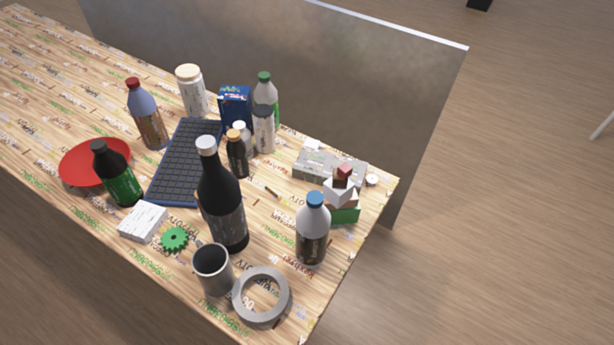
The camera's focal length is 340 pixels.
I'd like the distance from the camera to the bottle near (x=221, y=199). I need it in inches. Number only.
23
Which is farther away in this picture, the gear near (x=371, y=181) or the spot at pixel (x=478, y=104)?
spot at pixel (x=478, y=104)
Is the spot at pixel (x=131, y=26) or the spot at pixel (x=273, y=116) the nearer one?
spot at pixel (x=273, y=116)
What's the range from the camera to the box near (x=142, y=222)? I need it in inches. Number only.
29
